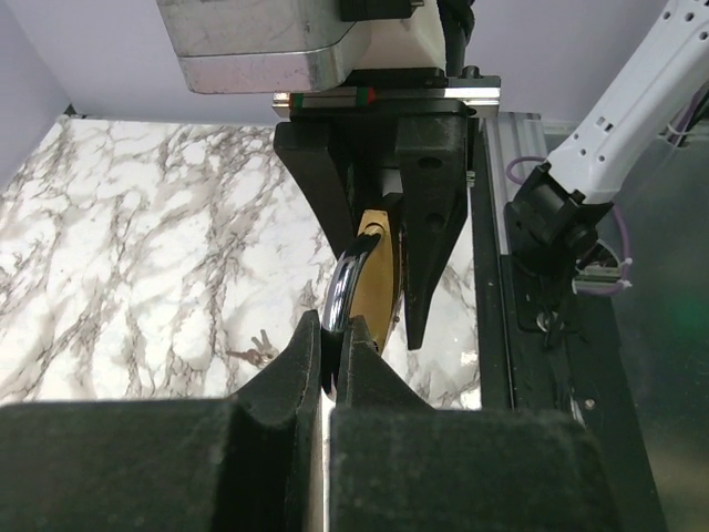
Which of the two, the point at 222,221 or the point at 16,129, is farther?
the point at 16,129

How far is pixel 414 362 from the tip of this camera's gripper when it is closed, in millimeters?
358

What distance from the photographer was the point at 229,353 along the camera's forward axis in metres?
0.499

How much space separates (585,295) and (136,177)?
660 mm

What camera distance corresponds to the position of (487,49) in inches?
25.16

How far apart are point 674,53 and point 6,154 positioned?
86.1cm

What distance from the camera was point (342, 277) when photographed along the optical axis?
0.136 m

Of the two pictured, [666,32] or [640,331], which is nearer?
[666,32]

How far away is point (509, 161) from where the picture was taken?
0.671m

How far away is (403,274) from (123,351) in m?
0.436

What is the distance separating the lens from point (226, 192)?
64.5 cm

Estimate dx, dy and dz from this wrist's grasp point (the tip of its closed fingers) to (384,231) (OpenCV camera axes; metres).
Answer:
(0.017, -0.034, 0.020)

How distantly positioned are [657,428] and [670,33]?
1.212ft

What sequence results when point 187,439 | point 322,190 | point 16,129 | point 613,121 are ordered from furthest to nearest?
point 16,129
point 613,121
point 322,190
point 187,439

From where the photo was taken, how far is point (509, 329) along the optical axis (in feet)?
1.676

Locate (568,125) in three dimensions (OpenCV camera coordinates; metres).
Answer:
(0.351, -0.241, 0.715)

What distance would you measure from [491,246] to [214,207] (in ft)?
1.294

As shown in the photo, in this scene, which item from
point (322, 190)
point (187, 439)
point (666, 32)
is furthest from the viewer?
point (666, 32)

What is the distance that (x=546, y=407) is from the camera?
1.505ft

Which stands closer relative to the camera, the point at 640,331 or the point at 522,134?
the point at 640,331

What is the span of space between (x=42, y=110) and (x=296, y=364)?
2.864 feet

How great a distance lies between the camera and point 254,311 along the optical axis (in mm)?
529

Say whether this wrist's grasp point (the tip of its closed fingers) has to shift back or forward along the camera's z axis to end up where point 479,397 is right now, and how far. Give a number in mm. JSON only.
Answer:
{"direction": "forward", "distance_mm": 317}

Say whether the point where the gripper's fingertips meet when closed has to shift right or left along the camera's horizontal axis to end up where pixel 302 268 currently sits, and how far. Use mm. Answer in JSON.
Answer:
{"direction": "left", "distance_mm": 64}

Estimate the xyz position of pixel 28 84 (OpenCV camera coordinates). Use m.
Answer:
(-0.536, -0.303, 0.699)

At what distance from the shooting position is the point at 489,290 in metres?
0.545

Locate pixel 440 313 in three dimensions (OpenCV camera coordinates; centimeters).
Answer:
(10.0, 5.0, 52.4)
